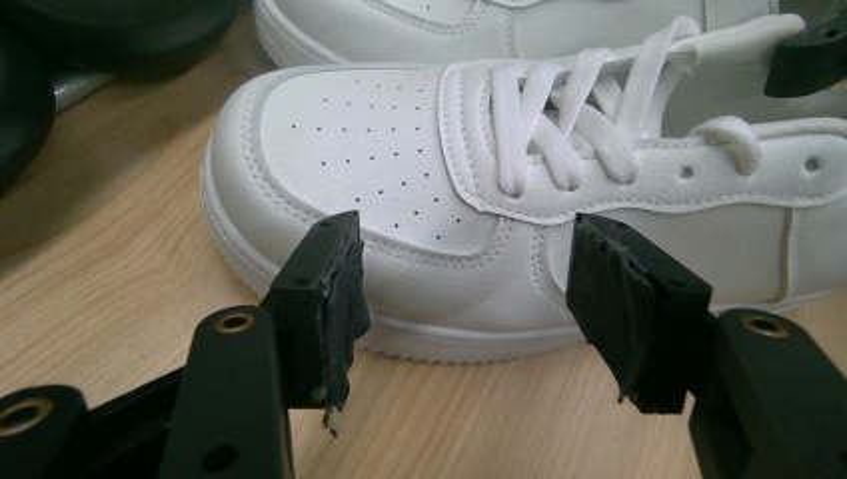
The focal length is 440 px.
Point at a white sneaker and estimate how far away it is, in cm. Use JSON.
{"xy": [440, 148], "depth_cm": 12.9}
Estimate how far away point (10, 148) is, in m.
0.131
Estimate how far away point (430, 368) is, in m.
0.164
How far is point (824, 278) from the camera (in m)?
0.147
